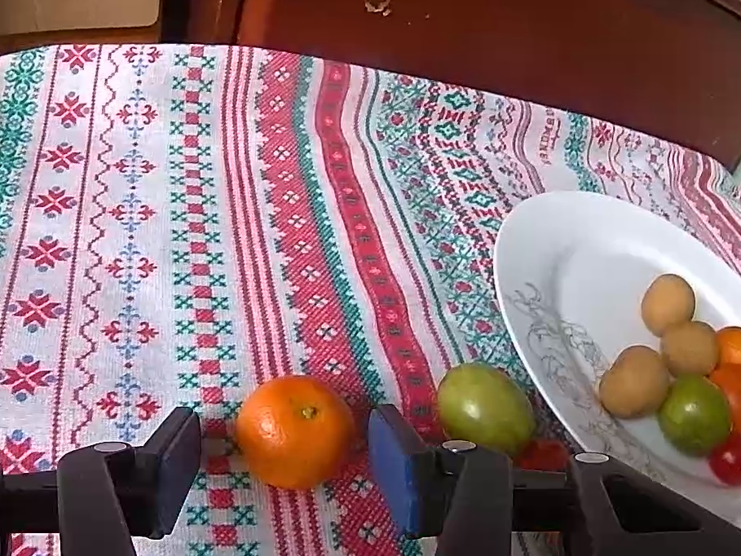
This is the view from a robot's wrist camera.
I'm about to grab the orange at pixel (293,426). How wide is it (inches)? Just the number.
1.2

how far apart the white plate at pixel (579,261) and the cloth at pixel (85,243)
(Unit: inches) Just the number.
8.8

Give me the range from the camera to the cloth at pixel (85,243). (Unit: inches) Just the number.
8.7

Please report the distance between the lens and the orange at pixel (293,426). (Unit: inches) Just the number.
6.2

